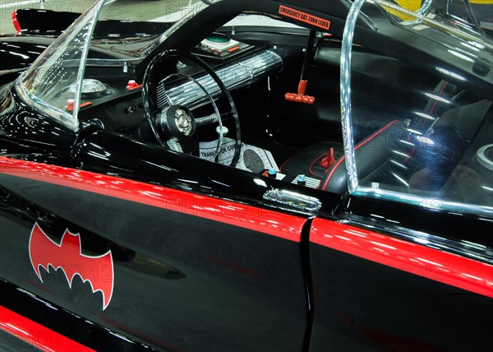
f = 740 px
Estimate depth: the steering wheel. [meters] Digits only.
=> 2.28
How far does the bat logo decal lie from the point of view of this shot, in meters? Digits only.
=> 2.06
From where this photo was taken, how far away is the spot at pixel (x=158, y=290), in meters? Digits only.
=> 1.93
